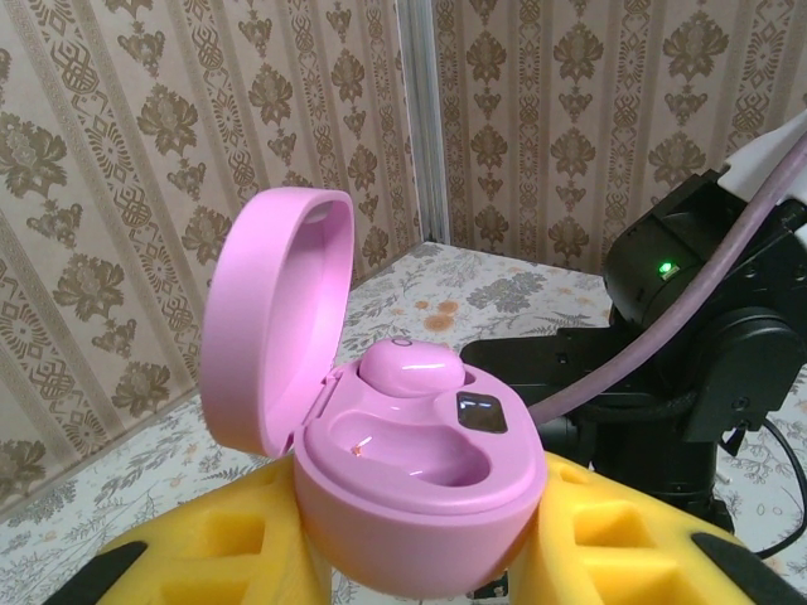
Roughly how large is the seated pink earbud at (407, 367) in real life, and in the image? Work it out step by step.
Real size ≈ 2.0 cm
Opposite edges: (359, 367), (463, 367)
Size in the image = 463 - 359 = 104 px
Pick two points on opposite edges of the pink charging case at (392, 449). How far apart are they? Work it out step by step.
Real size ≈ 5.8 cm
Opposite edges: (223, 248), (497, 573)
Size in the image = √((497 - 223)² + (573 - 248)²) = 425 px
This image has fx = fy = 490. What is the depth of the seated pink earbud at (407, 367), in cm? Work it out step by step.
Depth = focal length × real size / size in the image = 490 × 2.0 / 104 = 9.4 cm
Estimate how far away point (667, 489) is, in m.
0.222
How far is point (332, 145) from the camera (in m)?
0.718
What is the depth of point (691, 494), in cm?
22.3
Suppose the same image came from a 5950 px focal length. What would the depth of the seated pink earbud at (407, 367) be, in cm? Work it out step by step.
Depth = focal length × real size / size in the image = 5950 × 2.0 / 104 = 114.4 cm
